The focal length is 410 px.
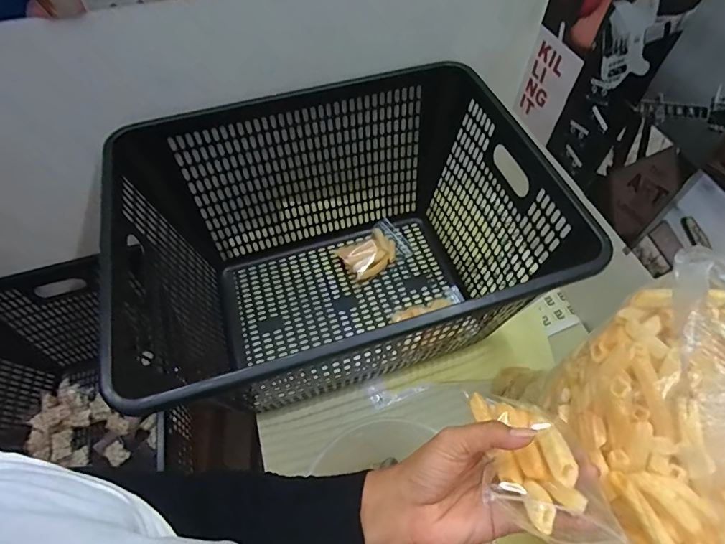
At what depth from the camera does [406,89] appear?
0.687m

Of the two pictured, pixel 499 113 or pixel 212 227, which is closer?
pixel 499 113

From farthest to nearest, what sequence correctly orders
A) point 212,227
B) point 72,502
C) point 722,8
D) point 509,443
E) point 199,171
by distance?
point 212,227 > point 199,171 > point 722,8 > point 509,443 > point 72,502

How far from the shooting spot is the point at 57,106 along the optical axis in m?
0.573

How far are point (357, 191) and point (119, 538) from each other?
0.697 m

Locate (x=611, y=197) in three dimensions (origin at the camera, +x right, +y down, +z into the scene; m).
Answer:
(0.379, -0.113, 0.631)

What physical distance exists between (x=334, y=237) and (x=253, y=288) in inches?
7.85

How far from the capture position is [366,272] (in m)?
0.825

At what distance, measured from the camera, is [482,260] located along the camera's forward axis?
743mm

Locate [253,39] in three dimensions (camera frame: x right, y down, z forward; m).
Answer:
(-0.158, -0.337, 0.601)

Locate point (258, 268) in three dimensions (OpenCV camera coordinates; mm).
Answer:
(-212, -8, 839)

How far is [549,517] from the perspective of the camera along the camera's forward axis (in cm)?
26.7

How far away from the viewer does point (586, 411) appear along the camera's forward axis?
0.358 metres

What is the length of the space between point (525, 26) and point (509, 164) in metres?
0.257

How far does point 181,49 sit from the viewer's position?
0.531 meters

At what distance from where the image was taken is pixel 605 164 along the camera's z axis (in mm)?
629

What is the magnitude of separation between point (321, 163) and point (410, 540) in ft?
2.021

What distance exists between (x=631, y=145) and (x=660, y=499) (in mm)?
464

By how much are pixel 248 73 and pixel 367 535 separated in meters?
0.642

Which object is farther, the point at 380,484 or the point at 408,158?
the point at 408,158

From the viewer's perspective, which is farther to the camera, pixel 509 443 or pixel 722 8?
pixel 722 8

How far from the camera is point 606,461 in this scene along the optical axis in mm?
339

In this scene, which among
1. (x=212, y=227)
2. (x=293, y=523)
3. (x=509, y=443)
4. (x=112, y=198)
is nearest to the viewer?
(x=509, y=443)
